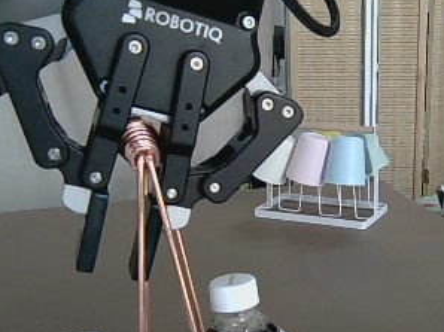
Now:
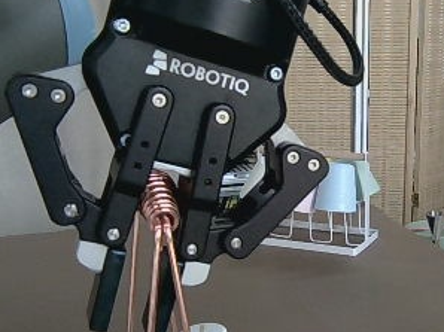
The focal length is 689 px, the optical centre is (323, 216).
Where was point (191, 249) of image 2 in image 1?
moved
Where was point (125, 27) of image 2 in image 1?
moved
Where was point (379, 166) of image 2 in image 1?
[388, 142]
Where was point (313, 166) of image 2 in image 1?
moved
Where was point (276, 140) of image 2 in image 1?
moved
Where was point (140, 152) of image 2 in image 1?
moved
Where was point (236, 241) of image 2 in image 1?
moved
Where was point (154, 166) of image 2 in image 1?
moved
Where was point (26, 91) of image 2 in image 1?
moved
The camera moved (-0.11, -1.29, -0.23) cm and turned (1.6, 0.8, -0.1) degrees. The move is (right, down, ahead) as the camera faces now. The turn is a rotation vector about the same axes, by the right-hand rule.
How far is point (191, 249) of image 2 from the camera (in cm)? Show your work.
Same point in image 1: it moved, so can't triangulate
Depth by eye ≈ 28.8 cm
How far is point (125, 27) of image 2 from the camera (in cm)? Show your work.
Same point in image 1: it moved, so can't triangulate
Depth by eye ≈ 26.6 cm
